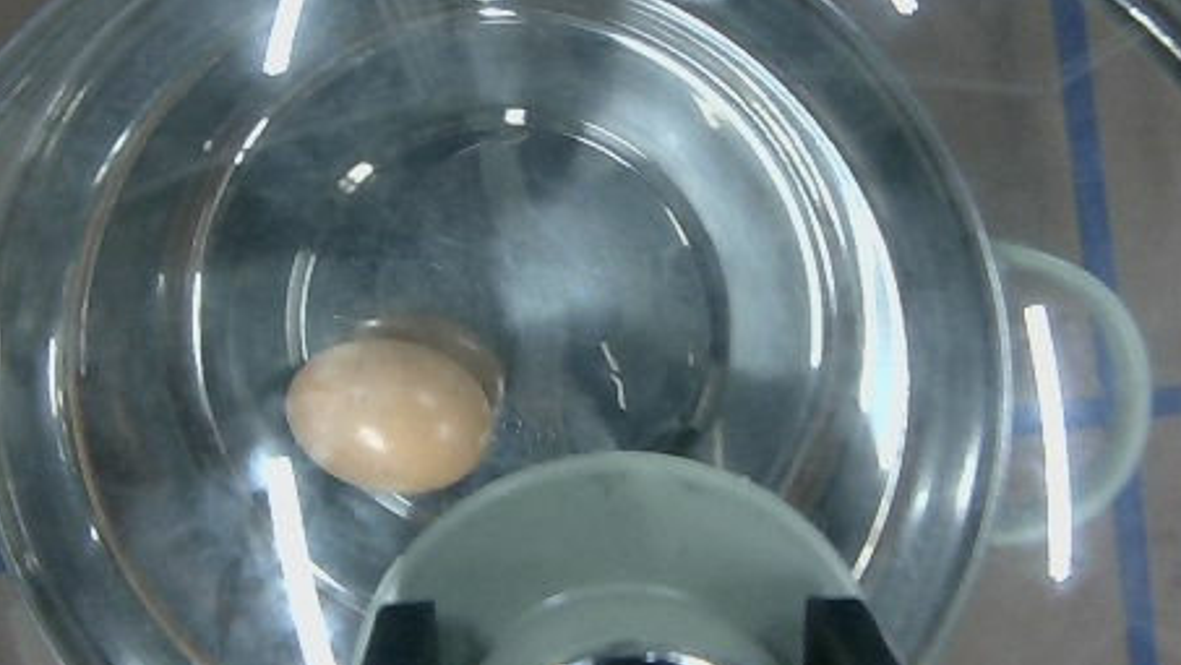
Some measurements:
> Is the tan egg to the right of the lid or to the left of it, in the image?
Left.
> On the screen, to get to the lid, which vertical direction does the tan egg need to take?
Up.
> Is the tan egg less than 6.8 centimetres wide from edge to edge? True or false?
True.
